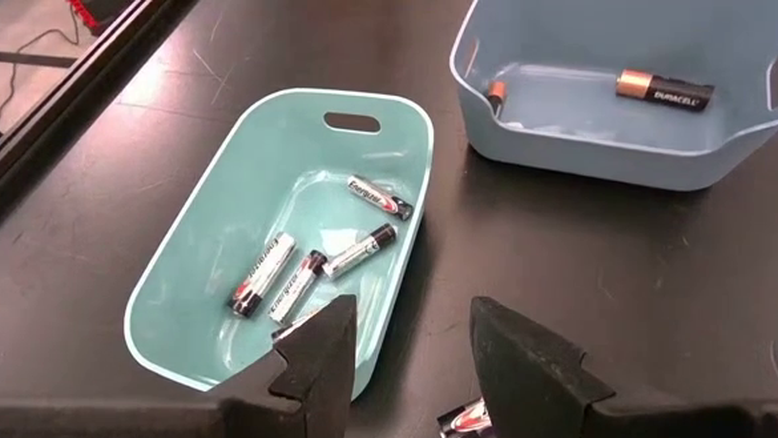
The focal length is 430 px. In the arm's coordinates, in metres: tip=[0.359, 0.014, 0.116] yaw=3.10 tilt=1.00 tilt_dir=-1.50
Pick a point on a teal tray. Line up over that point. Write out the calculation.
Teal tray: pixel (271, 187)
Spot straight below the gripper: (436, 419)
Gap right in the image ~ -0.081 m
Gap up in the image ~ 0.123 m
Image right, in the arm's axes = (cos(yaw), sin(yaw)) = (cos(3.10), sin(3.10)) = (-0.999, 0.042)
Image up, in the arm's axes = (-sin(yaw), cos(yaw)) = (-0.042, -0.999)
Move = gap right * image right + gap up * image up = -0.081 * (-0.999, 0.042) + 0.123 * (-0.042, -0.999) = (0.076, -0.126) m
Target = tip + move = (0.359, 0.014) + (0.076, -0.126) = (0.435, -0.112) m
Distance to move = sqrt(0.076**2 + (-0.126)**2) = 0.147 m
Lined up to begin with (within 0.02 m)? 0.147 >= 0.02, so no
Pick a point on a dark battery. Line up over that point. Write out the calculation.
Dark battery: pixel (464, 424)
Spot straight below the gripper: (436, 419)
Gap right in the image ~ 0.012 m
Gap up in the image ~ -0.002 m
Image right, in the arm's axes = (cos(yaw), sin(yaw)) = (cos(3.10), sin(3.10)) = (-0.999, 0.042)
Image up, in the arm's axes = (-sin(yaw), cos(yaw)) = (-0.042, -0.999)
Move = gap right * image right + gap up * image up = 0.012 * (-0.999, 0.042) + (-0.002) * (-0.042, -0.999) = (-0.012, 0.003) m
Target = tip + move = (0.359, 0.014) + (-0.012, 0.003) = (0.347, 0.017) m
Distance to move = sqrt((-0.012)**2 + 0.003**2) = 0.012 m
Lined up to begin with (within 0.02 m)? 0.012 < 0.02, so yes
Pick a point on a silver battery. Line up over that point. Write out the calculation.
Silver battery: pixel (375, 241)
Spot straight below the gripper: (436, 419)
Gap right in the image ~ -0.024 m
Gap up in the image ~ 0.086 m
Image right, in the arm's axes = (cos(yaw), sin(yaw)) = (cos(3.10), sin(3.10)) = (-0.999, 0.042)
Image up, in the arm's axes = (-sin(yaw), cos(yaw)) = (-0.042, -0.999)
Move = gap right * image right + gap up * image up = -0.024 * (-0.999, 0.042) + 0.086 * (-0.042, -0.999) = (0.020, -0.087) m
Target = tip + move = (0.359, 0.014) + (0.020, -0.087) = (0.379, -0.073) m
Distance to move = sqrt(0.020**2 + (-0.087)**2) = 0.089 m
Lined up to begin with (within 0.02 m)? 0.089 >= 0.02, so no
